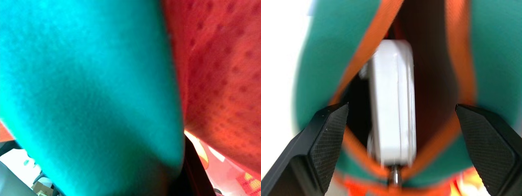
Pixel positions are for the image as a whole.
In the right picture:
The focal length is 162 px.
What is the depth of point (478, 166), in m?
0.079
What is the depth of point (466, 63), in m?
0.081
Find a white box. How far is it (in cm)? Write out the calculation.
Position in the image: (394, 102)
Endpoints: (390, 39), (392, 182)
Span in pixels = √((392 - 390)² + (182 - 39)²) = 143 px
Physical span ≈ 9.1 cm
Distance from the camera = focal length × physical span / span in pixels = 162 × 9.1 / 143 = 10.3 cm
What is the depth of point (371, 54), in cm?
8.5
